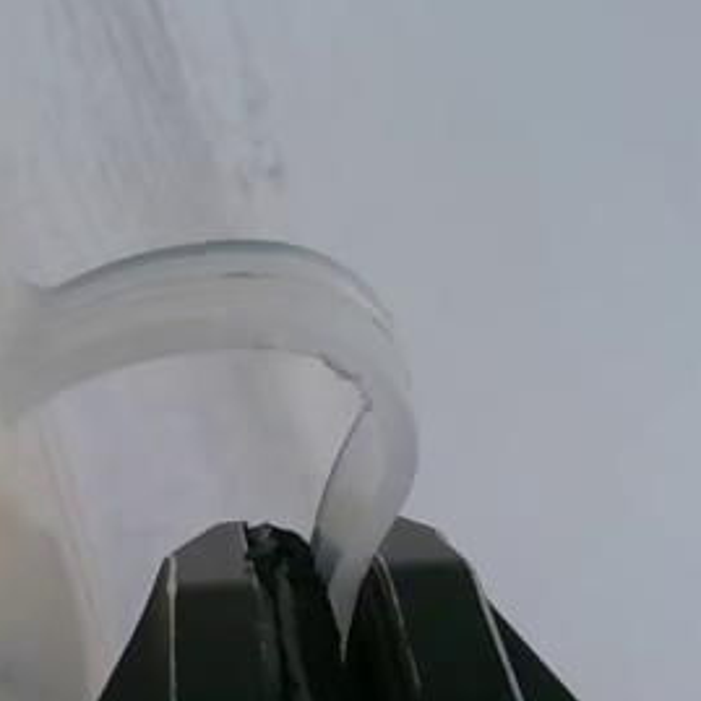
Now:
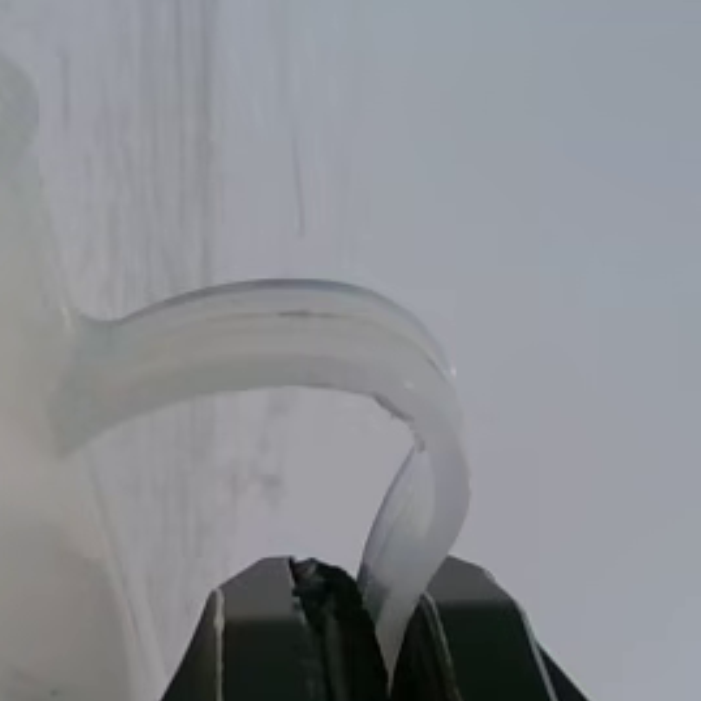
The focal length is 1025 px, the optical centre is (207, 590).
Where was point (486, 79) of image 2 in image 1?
out of view
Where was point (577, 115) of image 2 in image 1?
out of view
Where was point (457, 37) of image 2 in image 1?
out of view
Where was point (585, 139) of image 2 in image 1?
out of view
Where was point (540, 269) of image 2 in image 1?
out of view
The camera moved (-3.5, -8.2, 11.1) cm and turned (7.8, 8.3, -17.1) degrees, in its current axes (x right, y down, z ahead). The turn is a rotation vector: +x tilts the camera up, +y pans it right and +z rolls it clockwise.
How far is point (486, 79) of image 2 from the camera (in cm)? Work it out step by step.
Same point in image 1: out of view, so can't triangulate
Depth by eye: about 47.6 cm
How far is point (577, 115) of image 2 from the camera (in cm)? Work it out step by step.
Same point in image 1: out of view, so can't triangulate
Depth by eye: about 47.5 cm
